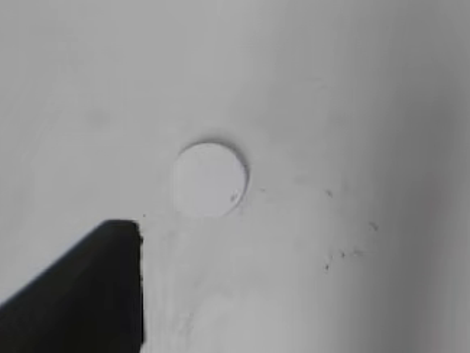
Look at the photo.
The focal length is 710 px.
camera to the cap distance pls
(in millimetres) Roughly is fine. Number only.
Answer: 366
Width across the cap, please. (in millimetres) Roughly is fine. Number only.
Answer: 40
